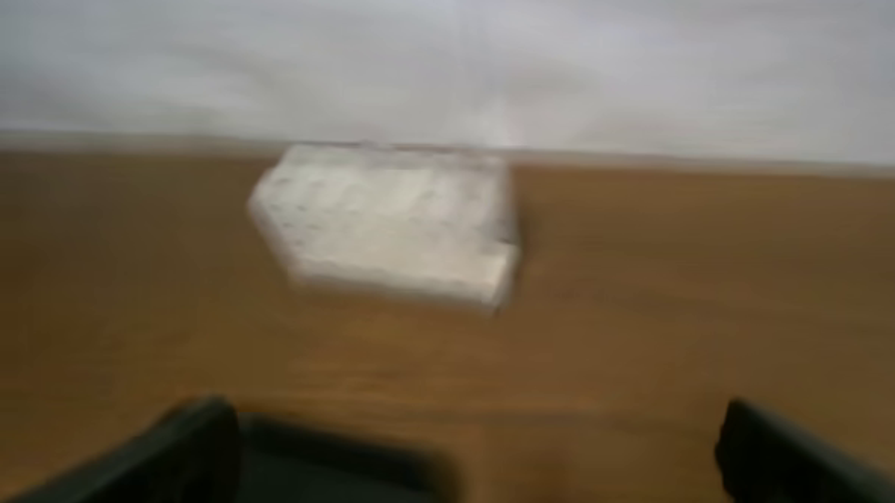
how much do we shift the wrist sideways to center the fingers on the rack located at (388, 224)
In metres, please.
Answer: Left 0.069 metres.
Looking down the gripper's axis, how far ahead of the tips is the rack located at (388, 224)? In metres, please.
Answer: Around 0.251 metres.
